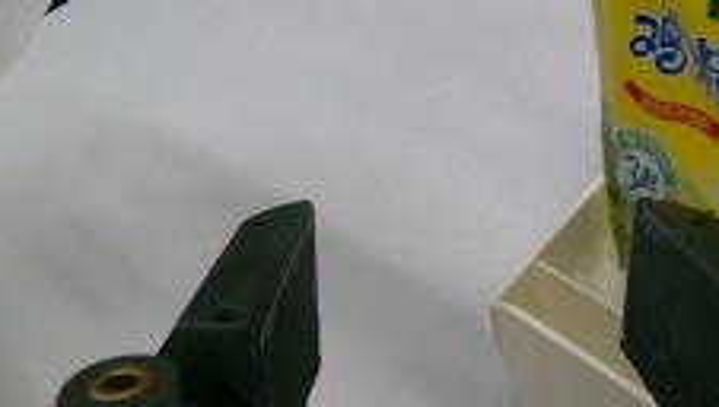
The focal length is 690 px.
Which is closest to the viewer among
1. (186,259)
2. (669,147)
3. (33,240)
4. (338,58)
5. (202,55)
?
(669,147)

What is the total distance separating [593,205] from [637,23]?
0.315 feet

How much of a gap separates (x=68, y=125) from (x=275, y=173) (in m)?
0.183

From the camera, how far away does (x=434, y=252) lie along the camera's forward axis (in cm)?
34.9

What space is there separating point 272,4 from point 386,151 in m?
0.212

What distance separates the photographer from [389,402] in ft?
0.984

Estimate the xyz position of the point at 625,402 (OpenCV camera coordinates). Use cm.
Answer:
(7.6, 5.7, 19.2)

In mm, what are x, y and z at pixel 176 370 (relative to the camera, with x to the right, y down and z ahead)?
(-18, 17, 70)

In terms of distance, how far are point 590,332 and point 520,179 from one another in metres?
0.129

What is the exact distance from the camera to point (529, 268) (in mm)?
262

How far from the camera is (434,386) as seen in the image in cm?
30.0

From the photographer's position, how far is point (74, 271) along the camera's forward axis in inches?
15.94

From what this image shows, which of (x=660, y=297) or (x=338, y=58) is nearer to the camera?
(x=660, y=297)

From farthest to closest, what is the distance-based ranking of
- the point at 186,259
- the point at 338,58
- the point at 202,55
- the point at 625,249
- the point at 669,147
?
the point at 202,55 → the point at 338,58 → the point at 186,259 → the point at 625,249 → the point at 669,147

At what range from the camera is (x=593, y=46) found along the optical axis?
1.398 feet

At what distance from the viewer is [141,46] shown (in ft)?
1.835

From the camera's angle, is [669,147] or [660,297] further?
[669,147]

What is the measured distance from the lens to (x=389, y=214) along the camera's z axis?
0.374 metres

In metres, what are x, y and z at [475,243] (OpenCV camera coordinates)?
(0.059, 0.020, 0.346)

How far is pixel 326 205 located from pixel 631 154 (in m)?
0.196

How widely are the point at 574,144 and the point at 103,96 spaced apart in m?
0.343

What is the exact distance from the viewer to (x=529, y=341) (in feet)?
0.702

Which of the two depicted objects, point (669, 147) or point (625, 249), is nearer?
point (669, 147)
